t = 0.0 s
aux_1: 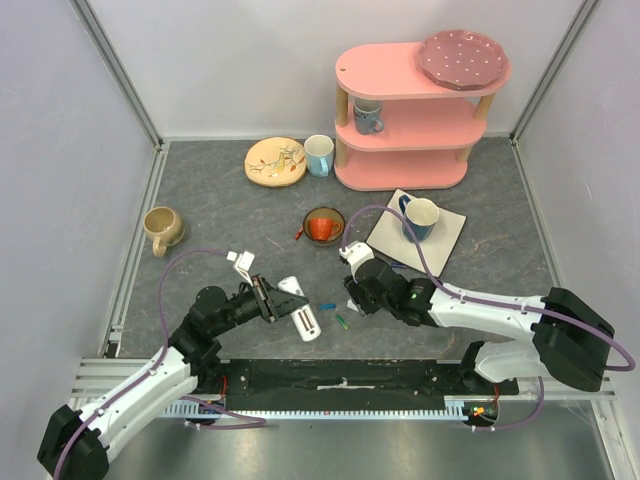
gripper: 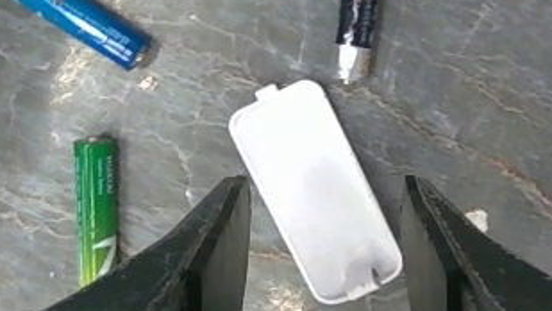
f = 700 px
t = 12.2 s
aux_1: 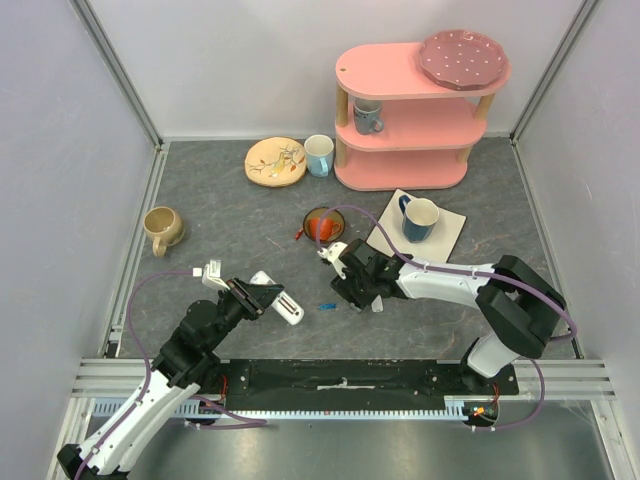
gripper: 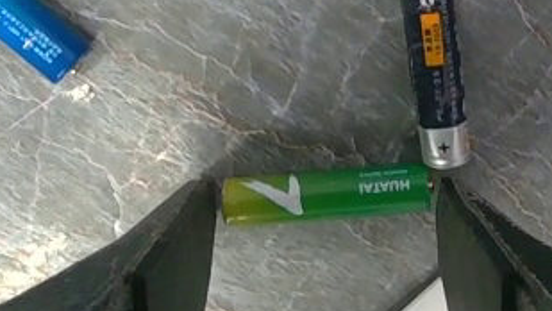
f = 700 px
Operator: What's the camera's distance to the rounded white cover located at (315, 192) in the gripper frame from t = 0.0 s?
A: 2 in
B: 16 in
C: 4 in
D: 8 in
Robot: D
